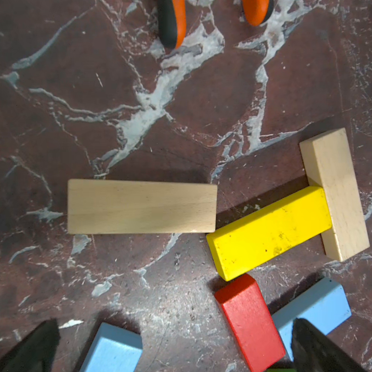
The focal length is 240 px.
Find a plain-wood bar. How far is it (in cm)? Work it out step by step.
Location: (142, 206)
Opposite edges: (67, 206), (216, 210)
Size in the image = √((216 - 67)² + (210 - 206)²) = 149 px
True size ≈ 9.0 cm
Depth = focal length × true size / size in the image = 240 × 9.0 / 149 = 14.5 cm
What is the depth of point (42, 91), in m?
0.140
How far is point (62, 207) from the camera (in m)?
0.147
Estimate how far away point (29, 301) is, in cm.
14.7
